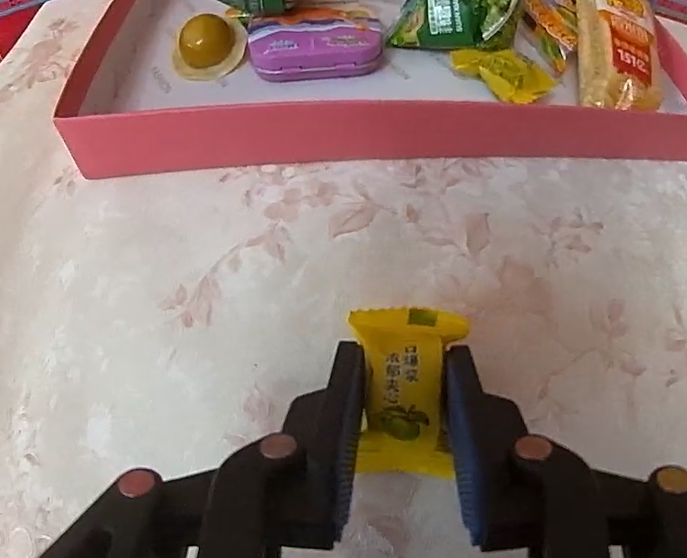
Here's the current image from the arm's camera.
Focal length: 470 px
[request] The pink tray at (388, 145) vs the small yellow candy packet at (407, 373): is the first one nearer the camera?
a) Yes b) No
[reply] b)
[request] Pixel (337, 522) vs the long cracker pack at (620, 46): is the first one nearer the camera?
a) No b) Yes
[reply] b)
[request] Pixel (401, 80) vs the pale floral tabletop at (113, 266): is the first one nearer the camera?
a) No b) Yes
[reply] a)
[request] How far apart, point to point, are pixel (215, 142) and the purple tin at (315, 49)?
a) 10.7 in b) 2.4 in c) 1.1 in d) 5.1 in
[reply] b)
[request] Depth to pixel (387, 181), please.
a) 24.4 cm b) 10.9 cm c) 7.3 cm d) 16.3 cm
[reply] d)
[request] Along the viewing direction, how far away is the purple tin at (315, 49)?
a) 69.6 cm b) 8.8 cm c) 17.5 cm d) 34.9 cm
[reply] c)
